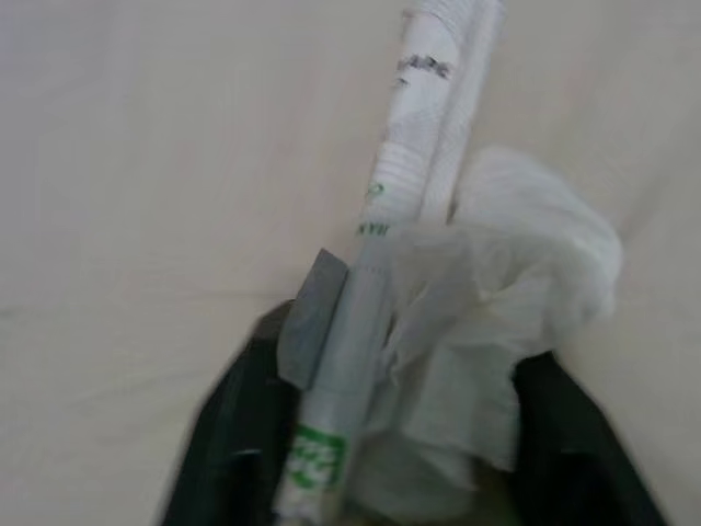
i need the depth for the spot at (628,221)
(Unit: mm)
~102 mm
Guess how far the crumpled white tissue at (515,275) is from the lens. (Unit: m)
~0.075 m
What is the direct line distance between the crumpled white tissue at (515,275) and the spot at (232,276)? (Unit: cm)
~6.7 cm
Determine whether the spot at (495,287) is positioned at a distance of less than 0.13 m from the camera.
yes
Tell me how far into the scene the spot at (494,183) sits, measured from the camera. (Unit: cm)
~9.8 cm
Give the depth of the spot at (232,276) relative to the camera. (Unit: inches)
~4.3 in
